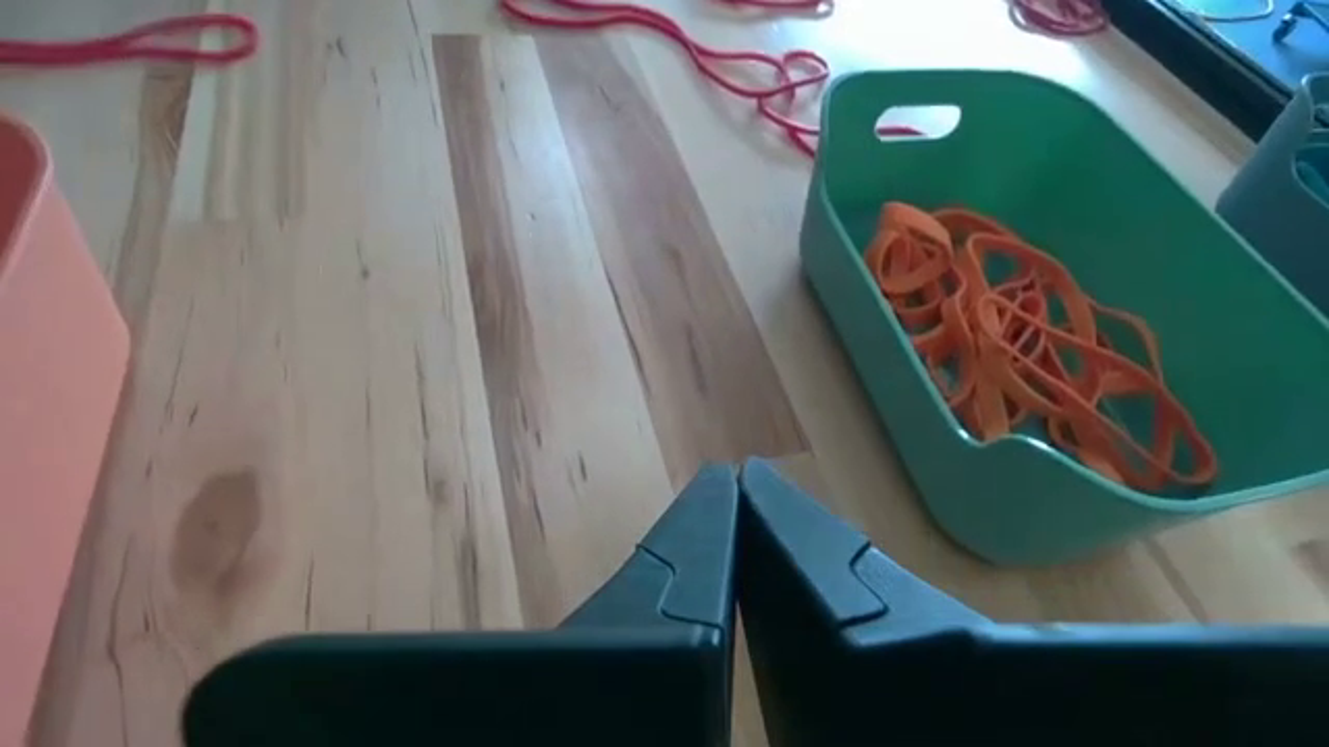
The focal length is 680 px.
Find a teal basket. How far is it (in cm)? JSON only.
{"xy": [1035, 162], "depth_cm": 23.9}
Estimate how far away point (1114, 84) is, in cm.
36.9
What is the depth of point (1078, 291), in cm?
21.5
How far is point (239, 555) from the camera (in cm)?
15.4
